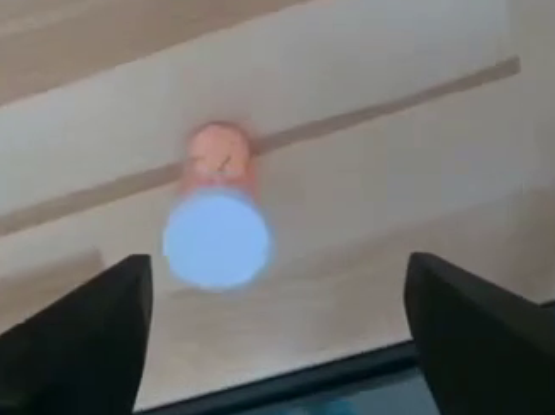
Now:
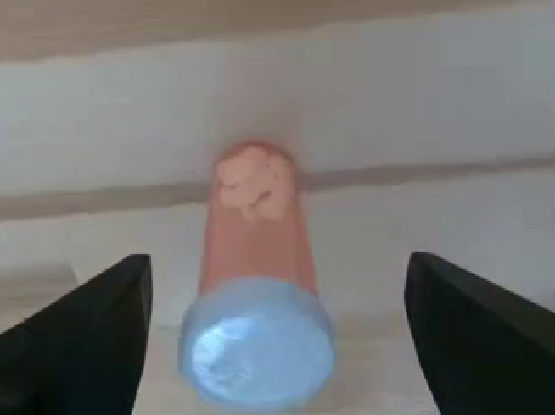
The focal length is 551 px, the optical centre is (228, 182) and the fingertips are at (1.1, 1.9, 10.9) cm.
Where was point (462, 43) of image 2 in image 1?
[345, 17]
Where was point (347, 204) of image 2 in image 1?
[293, 157]
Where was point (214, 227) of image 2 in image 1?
[192, 192]
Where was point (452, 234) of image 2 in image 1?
[380, 167]
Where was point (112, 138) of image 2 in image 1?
[109, 139]
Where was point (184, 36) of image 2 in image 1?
[148, 53]
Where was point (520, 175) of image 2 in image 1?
[418, 107]
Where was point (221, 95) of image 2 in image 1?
[182, 91]
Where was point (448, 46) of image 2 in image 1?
[336, 21]
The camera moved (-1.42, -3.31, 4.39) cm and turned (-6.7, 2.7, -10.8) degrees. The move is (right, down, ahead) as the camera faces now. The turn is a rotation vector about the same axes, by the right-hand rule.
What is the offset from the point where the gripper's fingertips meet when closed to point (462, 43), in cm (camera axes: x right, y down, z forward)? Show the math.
In image 1: (345, 17)
Lens distortion: small
With the camera's turn undone = (345, 17) rotated by (6.7, -2.7, 10.8) degrees = (358, -30)
Shift in x = 358 - 462 = -104 px
Pixels from centre = 358 - 228 = 130 px
Depth = (focal length * move right - pixels from centre * move ahead) / shift = (551 * (-1.42) - 130 * 4.39) / (-104) = (-782.42 - 570.7) / (-104) = -1353.12 / (-104) = 13.0 cm
Right of the camera = (x - centre x) * depth / focal length = (462 - 228) * 13.0 / 551 = 5.5 cm
Down from the camera = (y - centre y) * depth / focal length = (43 - 182) * 13.0 / 551 = -3.3 cm
From the fingertips = (right, down, depth) - fingertips = (5.5, -3.3, 13.0) - (1.1, 1.9, 10.9) = (4.4, -5.2, 2.1) cm
Between the fingers? no
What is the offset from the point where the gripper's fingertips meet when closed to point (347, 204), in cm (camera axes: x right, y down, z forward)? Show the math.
In image 1: (293, 157)
Lens distortion: small
With the camera's turn undone = (293, 157) rotated by (6.7, -2.7, 10.8) degrees = (277, 103)
Shift in y = 103 - 204 = -101 px
Pixels from centre = 103 - 182 = -79 px
Depth = (focal length * move down - pixels from centre * move ahead) / shift = (551 * (-3.31) - (-79) * 4.39) / (-101) = (-1823.81 - (-346.81)) / (-101) = -1477 / (-101) = 14.6 cm
Right of the camera = (x - centre x) * depth / focal length = (347 - 228) * 14.6 / 551 = 3.2 cm
Down from the camera = (y - centre y) * depth / focal length = (204 - 182) * 14.6 / 551 = 0.6 cm
From the fingertips = (right, down, depth) - fingertips = (3.2, 0.6, 14.6) - (1.1, 1.9, 10.9) = (2.1, -1.3, 3.7) cm
Between the fingers? no
